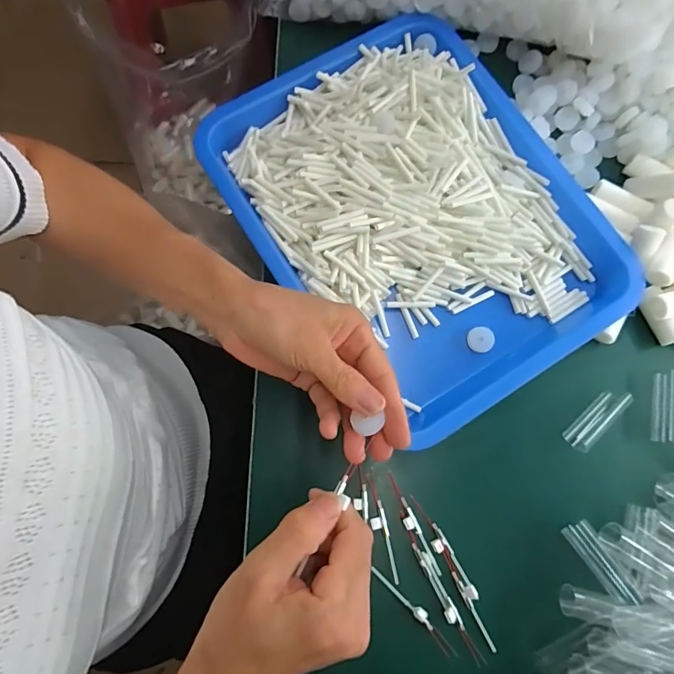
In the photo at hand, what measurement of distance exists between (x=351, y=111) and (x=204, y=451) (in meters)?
0.363

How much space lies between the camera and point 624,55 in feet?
1.247

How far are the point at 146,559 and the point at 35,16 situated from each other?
5.848ft

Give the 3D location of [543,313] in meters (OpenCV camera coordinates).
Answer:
(0.176, -0.020, 0.381)

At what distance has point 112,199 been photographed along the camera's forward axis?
1.034 feet

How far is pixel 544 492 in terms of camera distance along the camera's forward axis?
362 millimetres

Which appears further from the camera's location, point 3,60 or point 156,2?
point 3,60

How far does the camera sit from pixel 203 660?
224mm

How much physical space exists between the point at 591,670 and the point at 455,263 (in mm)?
309

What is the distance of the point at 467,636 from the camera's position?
1.062 ft

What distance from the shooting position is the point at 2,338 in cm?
22.6

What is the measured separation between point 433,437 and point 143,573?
0.859ft

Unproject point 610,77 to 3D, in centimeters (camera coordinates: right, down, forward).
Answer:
(24.1, -22.9, 39.4)

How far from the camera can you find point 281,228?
1.206 feet

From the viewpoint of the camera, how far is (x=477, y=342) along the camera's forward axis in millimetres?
371

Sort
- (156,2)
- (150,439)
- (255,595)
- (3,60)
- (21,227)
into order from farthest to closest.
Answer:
(3,60), (156,2), (150,439), (21,227), (255,595)

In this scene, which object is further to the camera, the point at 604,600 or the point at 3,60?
the point at 3,60

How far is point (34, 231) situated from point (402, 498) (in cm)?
33.5

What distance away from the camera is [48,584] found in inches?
9.26

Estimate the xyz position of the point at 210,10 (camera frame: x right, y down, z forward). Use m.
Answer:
(-0.319, -0.828, 1.118)

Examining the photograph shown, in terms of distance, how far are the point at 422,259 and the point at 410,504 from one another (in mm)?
197

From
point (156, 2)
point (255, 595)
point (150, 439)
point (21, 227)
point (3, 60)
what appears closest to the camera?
point (255, 595)

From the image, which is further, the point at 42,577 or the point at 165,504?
the point at 165,504
